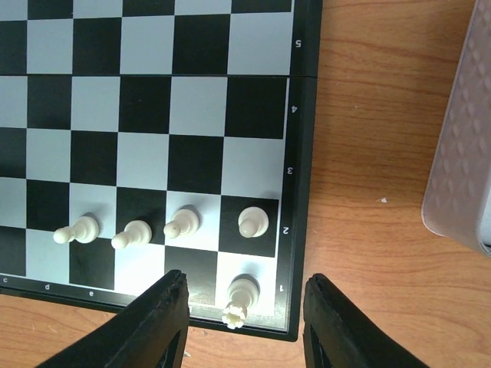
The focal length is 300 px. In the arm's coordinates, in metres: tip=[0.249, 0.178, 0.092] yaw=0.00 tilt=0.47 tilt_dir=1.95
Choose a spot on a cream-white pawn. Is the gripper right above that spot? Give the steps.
Cream-white pawn: pixel (84, 231)
Going straight down, the gripper lands at: (273, 237)
Gap right in the picture ≈ -0.107 m
Gap up in the picture ≈ 0.002 m
Picture right, in the arm's axes = (cos(yaw), sin(yaw)) = (cos(0.00), sin(0.00)) = (1.000, 0.000)
Picture up, in the arm's axes = (-sin(yaw), cos(yaw)) = (0.000, 1.000)
Move = gap right × picture right + gap up × picture up = -0.107 × (1.000, 0.000) + 0.002 × (0.000, 1.000) = (-0.107, 0.002) m
Target = tip + move = (0.249, 0.178) + (-0.107, 0.002) = (0.142, 0.180) m
Distance to move = √((-0.107)² + 0.002²) = 0.107 m
Lined up (within 0.02 m)? 0.107 ≥ 0.02, so no
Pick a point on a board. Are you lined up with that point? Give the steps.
Board: pixel (146, 109)
Going straight down, the gripper lands at: (273, 237)
Gap right in the picture ≈ -0.071 m
Gap up in the picture ≈ 0.072 m
Picture right, in the arm's axes = (cos(yaw), sin(yaw)) = (cos(0.00), sin(0.00)) = (1.000, 0.000)
Picture up, in the arm's axes = (-sin(yaw), cos(yaw)) = (0.000, 1.000)
Move = gap right × picture right + gap up × picture up = -0.071 × (1.000, 0.000) + 0.072 × (0.000, 1.000) = (-0.071, 0.072) m
Target = tip + move = (0.249, 0.178) + (-0.071, 0.072) = (0.178, 0.250) m
Distance to move = √((-0.071)² + 0.072²) = 0.101 m
Lined up (within 0.02 m)? 0.101 ≥ 0.02, so no
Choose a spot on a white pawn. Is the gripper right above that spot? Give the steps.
White pawn: pixel (136, 233)
Going straight down, the gripper lands at: (273, 237)
Gap right in the picture ≈ -0.074 m
Gap up in the picture ≈ 0.002 m
Picture right, in the arm's axes = (cos(yaw), sin(yaw)) = (cos(0.00), sin(0.00)) = (1.000, 0.000)
Picture up, in the arm's axes = (-sin(yaw), cos(yaw)) = (0.000, 1.000)
Move = gap right × picture right + gap up × picture up = -0.074 × (1.000, 0.000) + 0.002 × (0.000, 1.000) = (-0.074, 0.002) m
Target = tip + move = (0.249, 0.178) + (-0.074, 0.002) = (0.175, 0.180) m
Distance to move = √((-0.074)² + 0.002²) = 0.074 m
Lined up (within 0.02 m)? 0.074 ≥ 0.02, so no
